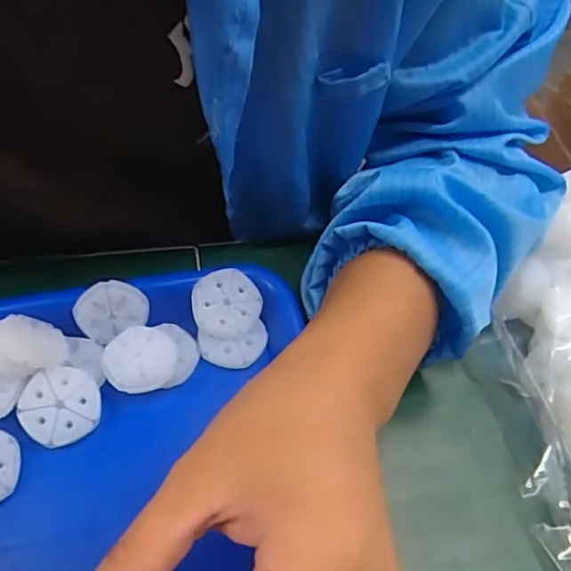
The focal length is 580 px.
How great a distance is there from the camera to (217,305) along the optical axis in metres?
0.32

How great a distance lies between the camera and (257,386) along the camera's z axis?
0.785 feet

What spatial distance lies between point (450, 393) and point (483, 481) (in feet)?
0.17

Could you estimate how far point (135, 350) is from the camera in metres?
0.31

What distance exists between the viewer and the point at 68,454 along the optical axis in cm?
29.6

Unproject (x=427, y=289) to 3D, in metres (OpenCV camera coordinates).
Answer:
(0.069, 0.002, 0.281)

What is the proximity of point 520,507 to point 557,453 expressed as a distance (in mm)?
34

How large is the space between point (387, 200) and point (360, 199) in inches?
0.56

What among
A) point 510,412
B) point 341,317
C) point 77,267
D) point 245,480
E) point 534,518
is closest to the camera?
point 245,480

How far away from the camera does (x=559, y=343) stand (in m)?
0.32

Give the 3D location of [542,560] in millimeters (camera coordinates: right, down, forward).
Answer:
(125, 134, 281)

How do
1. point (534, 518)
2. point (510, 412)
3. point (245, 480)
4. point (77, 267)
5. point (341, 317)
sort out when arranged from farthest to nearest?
point (77, 267) → point (510, 412) → point (534, 518) → point (341, 317) → point (245, 480)

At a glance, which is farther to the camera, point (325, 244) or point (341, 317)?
point (325, 244)

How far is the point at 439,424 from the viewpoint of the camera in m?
0.34

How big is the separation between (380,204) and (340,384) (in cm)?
10.6

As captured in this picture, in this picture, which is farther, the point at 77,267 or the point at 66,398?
the point at 77,267

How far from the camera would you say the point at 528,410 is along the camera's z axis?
1.039ft

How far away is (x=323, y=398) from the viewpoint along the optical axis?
0.23m

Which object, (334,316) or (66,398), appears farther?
(66,398)

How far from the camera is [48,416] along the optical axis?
0.29 metres

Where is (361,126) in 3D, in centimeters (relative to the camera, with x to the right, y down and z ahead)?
(4.2, -8.7, 31.4)

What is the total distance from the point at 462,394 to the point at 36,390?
0.23 m

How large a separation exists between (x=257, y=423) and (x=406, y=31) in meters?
0.19
